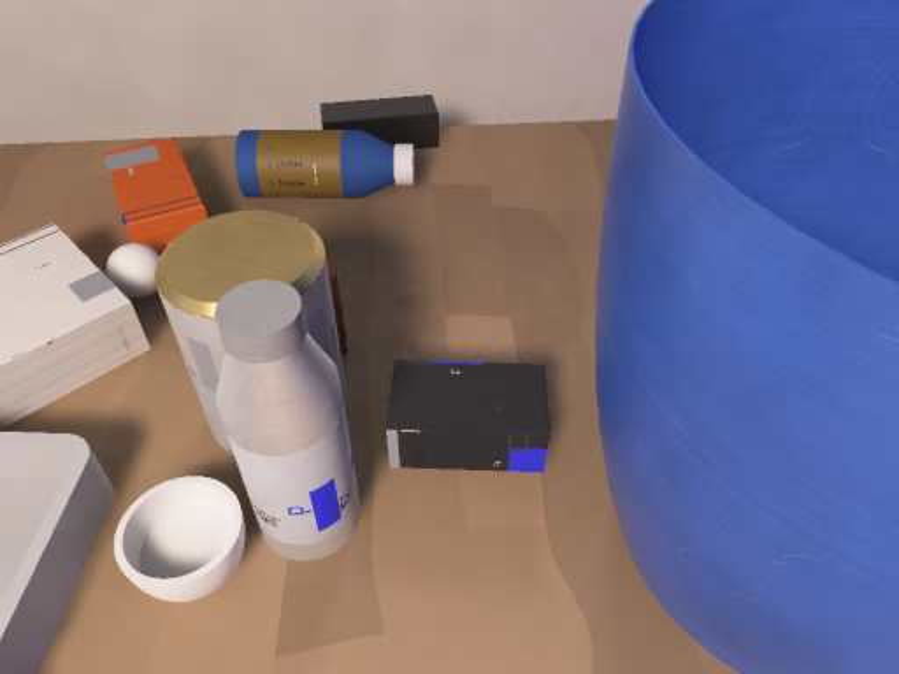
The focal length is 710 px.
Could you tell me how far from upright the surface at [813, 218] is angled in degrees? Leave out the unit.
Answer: 9
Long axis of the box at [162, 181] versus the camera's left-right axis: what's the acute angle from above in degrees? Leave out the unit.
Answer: 64
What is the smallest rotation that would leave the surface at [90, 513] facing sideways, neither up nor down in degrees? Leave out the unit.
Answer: 0
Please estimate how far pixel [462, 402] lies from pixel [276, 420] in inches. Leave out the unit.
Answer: 4.6
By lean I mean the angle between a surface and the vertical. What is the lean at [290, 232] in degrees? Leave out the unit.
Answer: 90
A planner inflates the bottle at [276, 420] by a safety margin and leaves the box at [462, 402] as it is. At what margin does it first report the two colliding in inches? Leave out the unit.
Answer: 0.9
